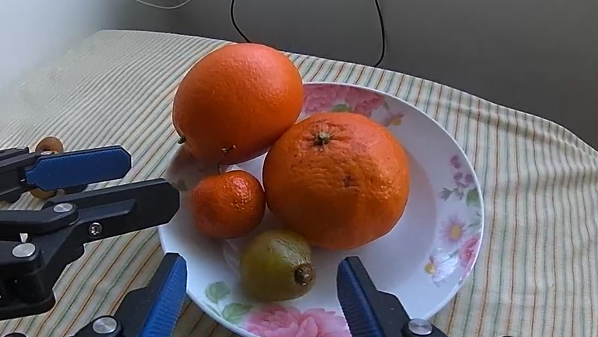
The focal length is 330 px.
- the mandarin depth from viewpoint: 0.147 meters
- point-to-point distance the mandarin at (228, 203)–the kiwi at (275, 266): 0.036 meters
- the kiwi - width: 0.032 meters
